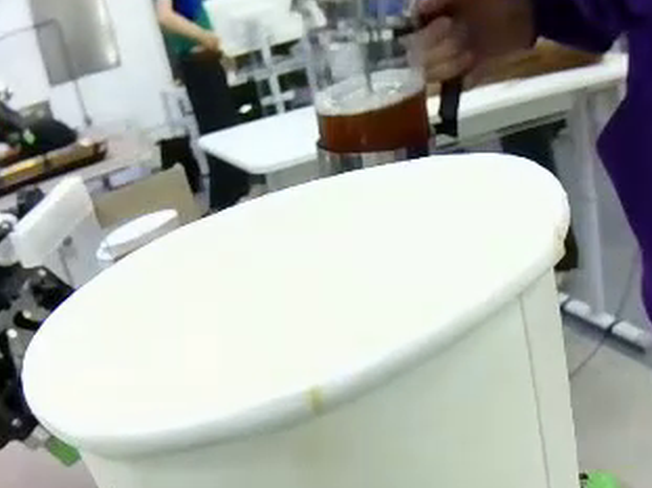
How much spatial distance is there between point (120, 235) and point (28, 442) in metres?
0.21

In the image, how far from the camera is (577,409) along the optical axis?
2.02 metres

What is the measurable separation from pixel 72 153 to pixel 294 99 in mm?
3167

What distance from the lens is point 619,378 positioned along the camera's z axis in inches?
83.15

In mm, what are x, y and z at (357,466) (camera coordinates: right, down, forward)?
(3, 22, 75)

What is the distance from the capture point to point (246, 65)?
499.1 centimetres

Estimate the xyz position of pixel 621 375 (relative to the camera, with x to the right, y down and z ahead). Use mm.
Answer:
(866, 376, 2109)

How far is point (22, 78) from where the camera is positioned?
5852 mm

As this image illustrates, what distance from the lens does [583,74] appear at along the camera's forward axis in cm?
192.3

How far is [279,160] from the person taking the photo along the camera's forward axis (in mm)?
1651

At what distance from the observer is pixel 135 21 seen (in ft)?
20.18

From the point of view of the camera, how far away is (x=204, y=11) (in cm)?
424.6

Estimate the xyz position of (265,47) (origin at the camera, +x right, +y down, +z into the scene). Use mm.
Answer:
(-407, -1315, 4995)

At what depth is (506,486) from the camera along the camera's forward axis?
8.4 centimetres
